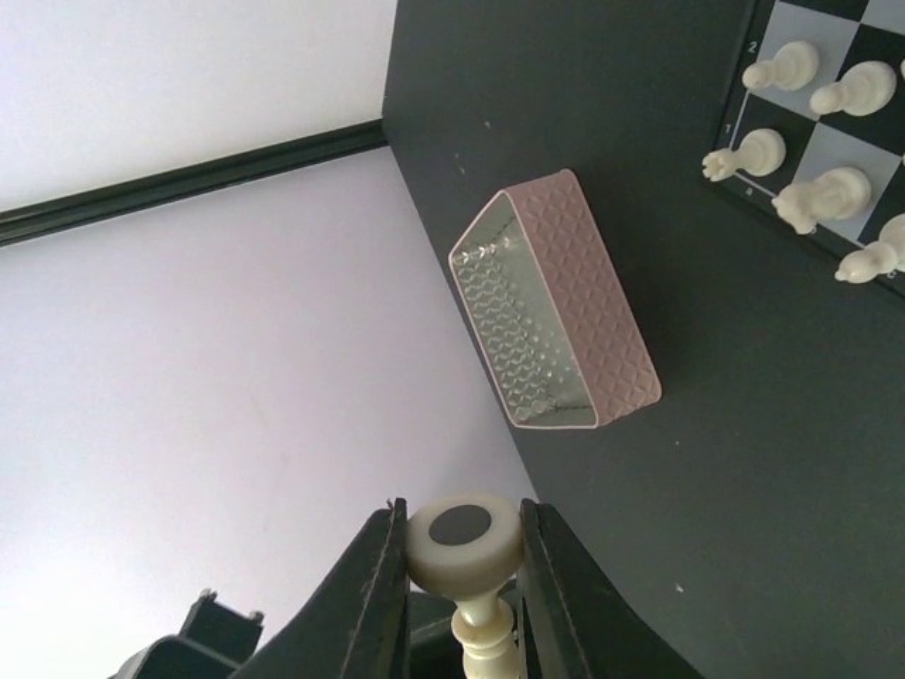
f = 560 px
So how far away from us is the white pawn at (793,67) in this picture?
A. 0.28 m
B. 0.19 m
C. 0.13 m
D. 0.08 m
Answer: B.
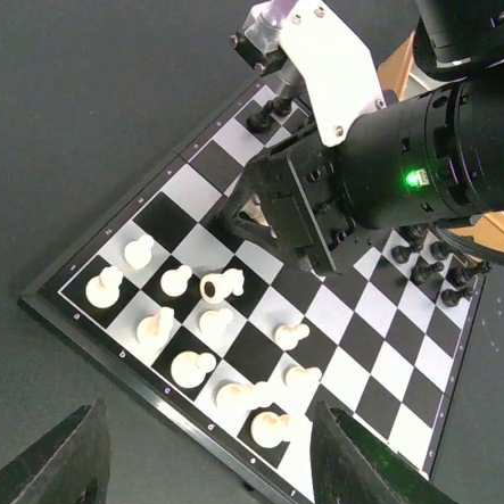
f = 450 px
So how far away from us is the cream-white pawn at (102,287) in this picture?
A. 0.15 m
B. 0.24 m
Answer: B.
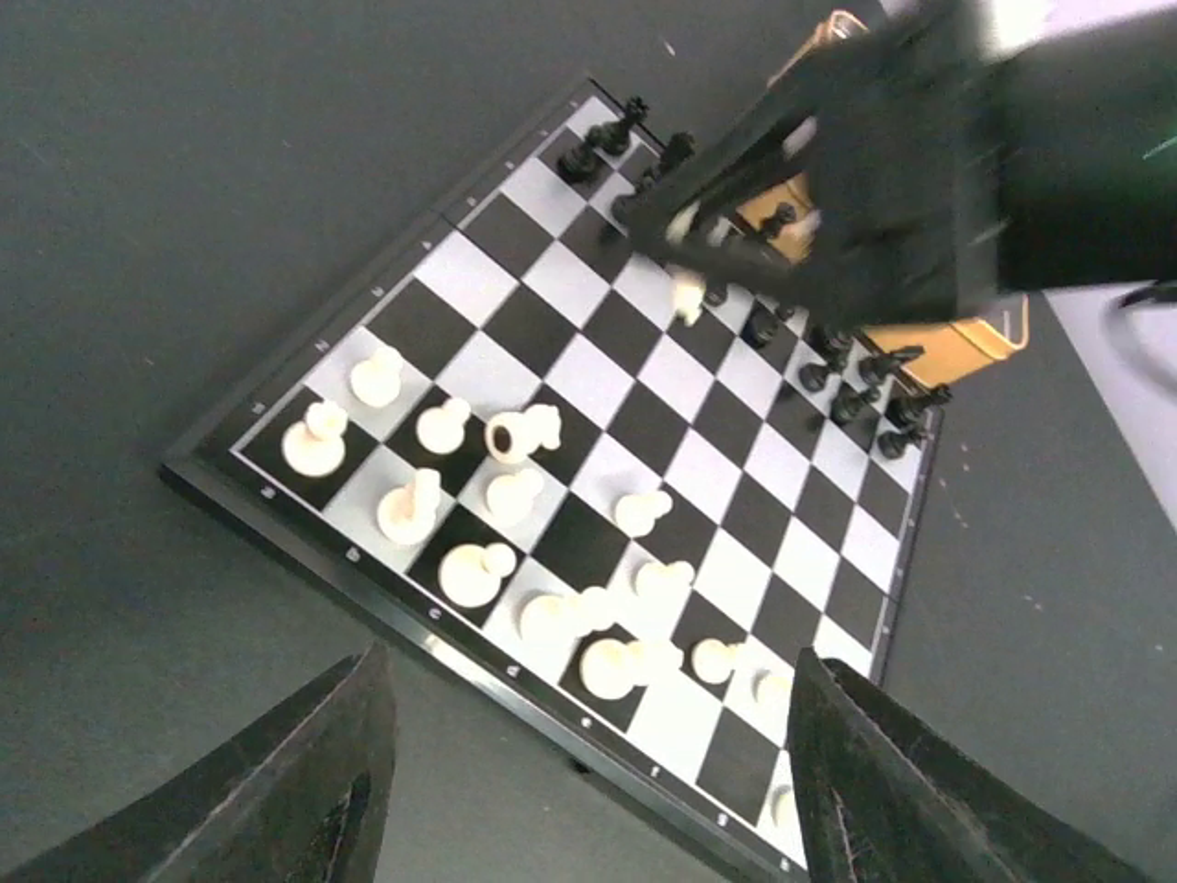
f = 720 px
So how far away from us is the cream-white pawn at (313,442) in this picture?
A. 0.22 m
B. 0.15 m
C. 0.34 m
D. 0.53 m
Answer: A.
